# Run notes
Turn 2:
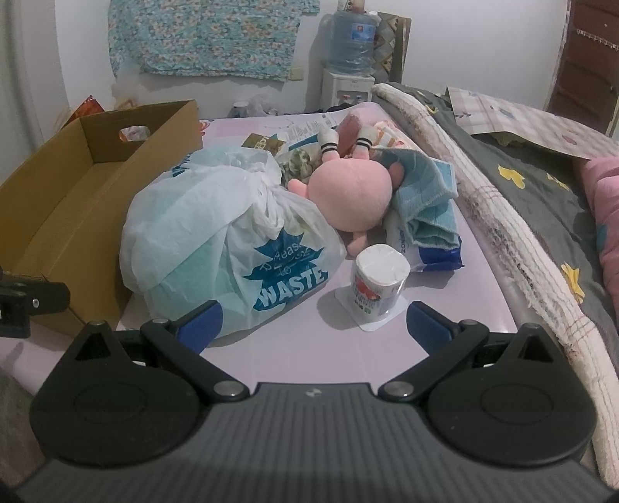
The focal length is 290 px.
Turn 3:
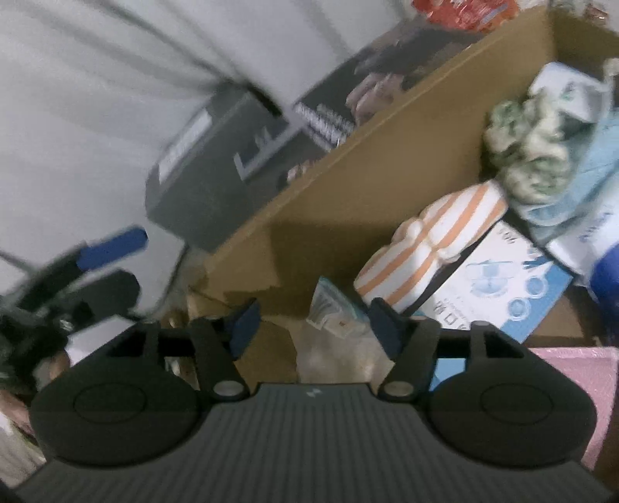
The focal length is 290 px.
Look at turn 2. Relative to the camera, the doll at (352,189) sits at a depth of 31 centimetres.
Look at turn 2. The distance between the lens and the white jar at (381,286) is 25 centimetres.
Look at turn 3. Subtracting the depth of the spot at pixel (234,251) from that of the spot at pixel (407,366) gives -10 centimetres.
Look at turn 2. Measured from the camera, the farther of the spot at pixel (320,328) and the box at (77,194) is the box at (77,194).
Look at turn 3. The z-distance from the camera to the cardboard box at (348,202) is 18 centimetres.
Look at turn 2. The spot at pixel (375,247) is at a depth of 27 centimetres.
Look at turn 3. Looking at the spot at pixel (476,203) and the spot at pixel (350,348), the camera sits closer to the spot at pixel (476,203).
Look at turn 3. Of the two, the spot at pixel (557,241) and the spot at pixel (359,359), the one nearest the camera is the spot at pixel (557,241).
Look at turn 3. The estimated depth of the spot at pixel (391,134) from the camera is 16 centimetres.
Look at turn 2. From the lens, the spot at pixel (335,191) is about 32 centimetres away.
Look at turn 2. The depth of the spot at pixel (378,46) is 147 centimetres.
